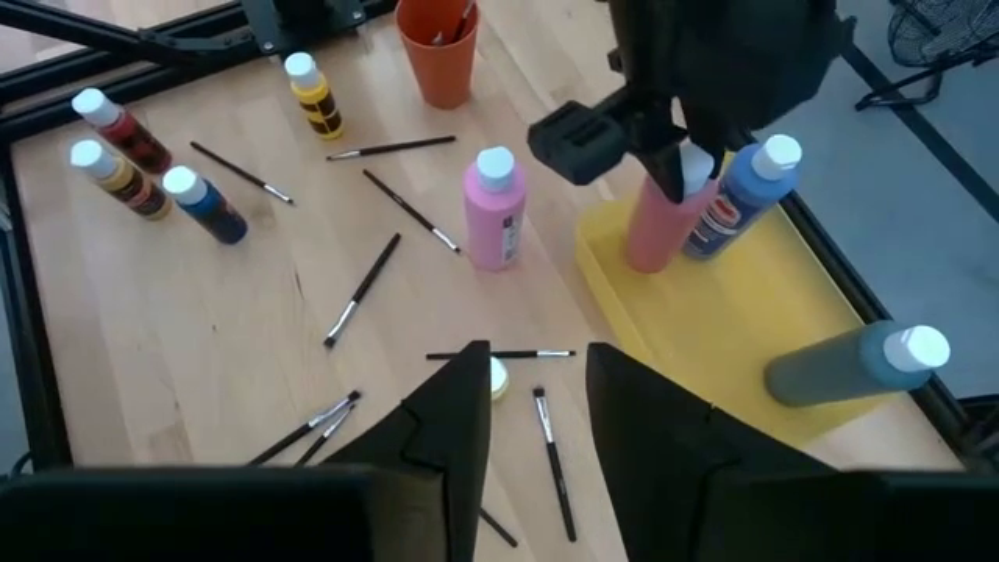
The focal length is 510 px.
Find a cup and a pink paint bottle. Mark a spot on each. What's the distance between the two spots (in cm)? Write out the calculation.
Cup: at (431, 56), depth ≈ 48.5 cm
Pink paint bottle: at (494, 174), depth ≈ 36.1 cm
Difference in the image plane ≈ 15.1 cm
Depth difference = 48.5 - 36.1 = 12.4 cm
Straight-line distance = √(difference in the image plane² + depth difference²) = √(15.1² + 12.4²) = 19.5 cm
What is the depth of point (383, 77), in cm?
58.7
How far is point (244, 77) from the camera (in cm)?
58.3
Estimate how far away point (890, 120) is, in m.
1.598
